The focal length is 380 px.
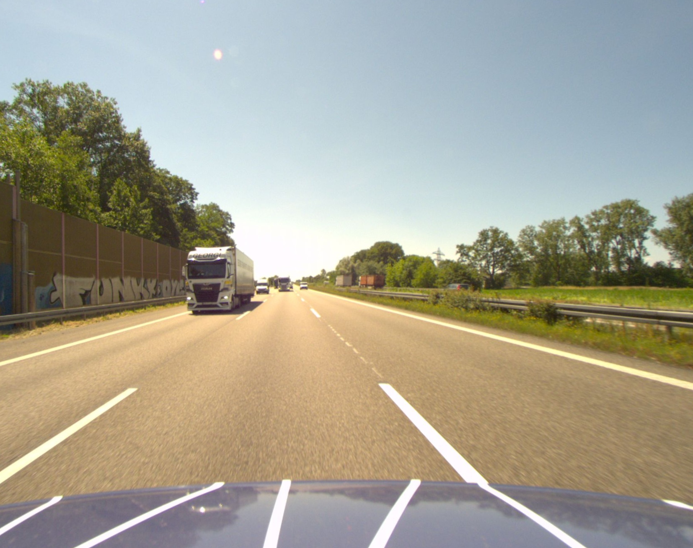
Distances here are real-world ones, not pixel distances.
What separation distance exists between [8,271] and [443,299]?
65.4 feet

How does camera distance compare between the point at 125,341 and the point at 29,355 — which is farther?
the point at 125,341

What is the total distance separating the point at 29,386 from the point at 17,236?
467 inches

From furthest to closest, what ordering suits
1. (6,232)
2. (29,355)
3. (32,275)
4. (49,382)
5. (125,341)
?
(32,275) > (6,232) > (125,341) > (29,355) > (49,382)

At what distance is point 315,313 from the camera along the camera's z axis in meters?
20.2

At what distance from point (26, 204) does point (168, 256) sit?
22032 millimetres

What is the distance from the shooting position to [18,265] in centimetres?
1381

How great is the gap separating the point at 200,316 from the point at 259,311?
13.3ft

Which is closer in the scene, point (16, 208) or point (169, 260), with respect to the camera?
point (16, 208)

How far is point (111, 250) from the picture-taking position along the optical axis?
2546 cm

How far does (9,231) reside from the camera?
1369 centimetres

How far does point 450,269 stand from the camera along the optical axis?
80380mm

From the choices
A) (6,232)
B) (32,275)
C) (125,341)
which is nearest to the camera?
(125,341)

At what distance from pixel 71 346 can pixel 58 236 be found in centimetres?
1291

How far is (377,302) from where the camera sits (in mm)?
28769

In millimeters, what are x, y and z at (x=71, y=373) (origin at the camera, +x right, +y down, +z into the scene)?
(-5516, 1982, 6788)

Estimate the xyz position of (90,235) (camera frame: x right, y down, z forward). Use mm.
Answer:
(-16765, -2528, 22647)

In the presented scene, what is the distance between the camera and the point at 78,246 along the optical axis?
69.5 feet

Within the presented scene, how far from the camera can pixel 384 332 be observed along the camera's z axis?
41.1 feet

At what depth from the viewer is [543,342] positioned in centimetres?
1035

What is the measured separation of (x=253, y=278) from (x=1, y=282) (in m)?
22.0

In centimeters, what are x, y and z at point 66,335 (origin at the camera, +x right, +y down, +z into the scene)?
(-1038, 226, 1257)

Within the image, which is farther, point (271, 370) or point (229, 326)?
point (229, 326)
